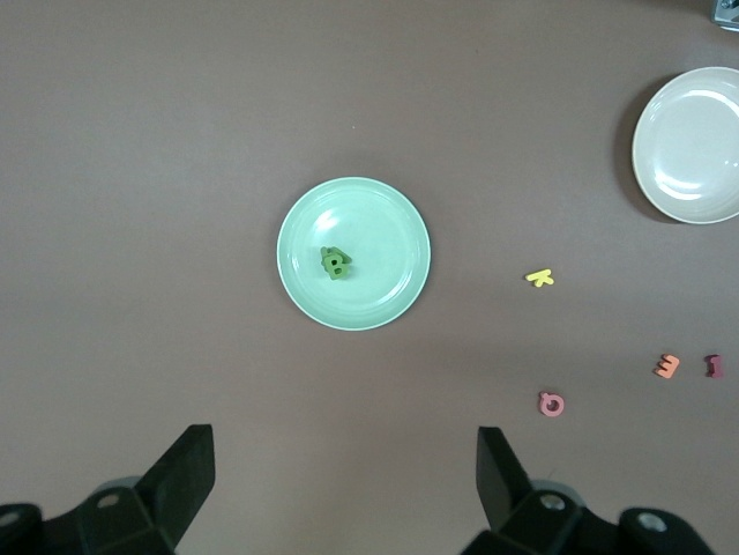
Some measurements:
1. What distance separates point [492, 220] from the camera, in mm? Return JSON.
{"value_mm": 610}
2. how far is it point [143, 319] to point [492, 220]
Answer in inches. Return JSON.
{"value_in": 19.6}
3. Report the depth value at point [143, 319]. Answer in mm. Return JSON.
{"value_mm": 613}
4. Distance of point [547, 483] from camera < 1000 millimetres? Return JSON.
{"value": true}
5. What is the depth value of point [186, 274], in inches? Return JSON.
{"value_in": 23.9}
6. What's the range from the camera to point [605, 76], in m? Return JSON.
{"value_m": 0.592}
